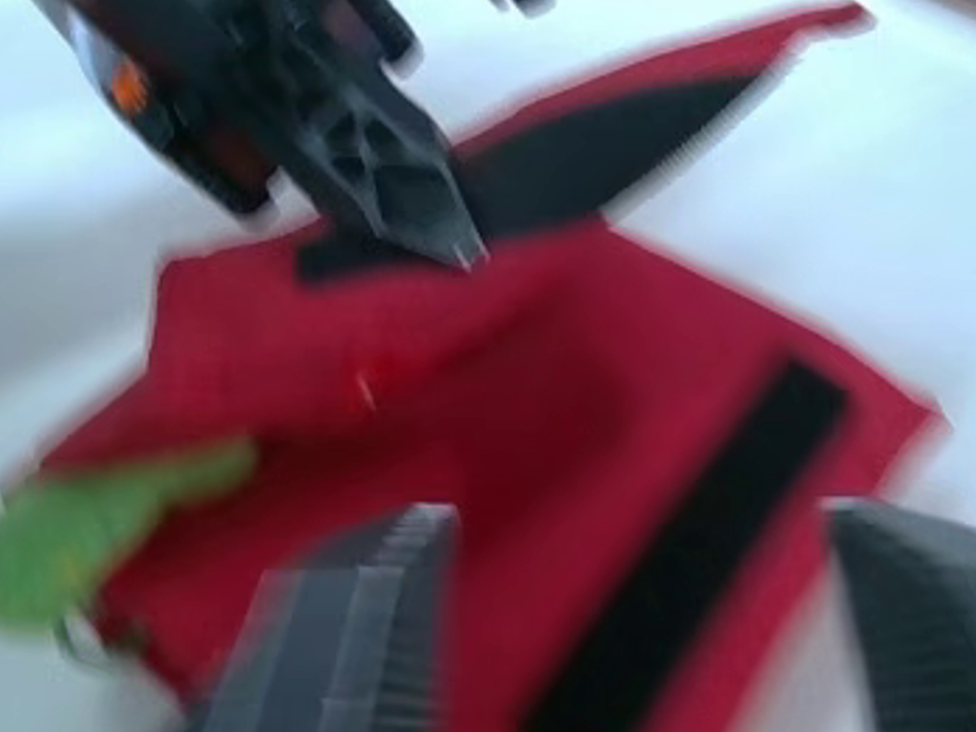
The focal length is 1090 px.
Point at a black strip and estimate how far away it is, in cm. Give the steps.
Position in the image: (601, 702)
Endpoints: (651, 542), (724, 593)
Apparent size = sqrt((724 - 651)^2 + (593 - 542)^2) = 89 px
Real size ≈ 1.9 cm
Distance = focal length * real size / apparent size = 1090 * 1.9 / 89 = 23.3 cm
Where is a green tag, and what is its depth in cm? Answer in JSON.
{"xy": [40, 562], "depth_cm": 21.4}
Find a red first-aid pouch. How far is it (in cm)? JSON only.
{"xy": [638, 436], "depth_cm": 25.3}
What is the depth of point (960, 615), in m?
0.071
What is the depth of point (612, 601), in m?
0.226
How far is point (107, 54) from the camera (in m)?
0.238
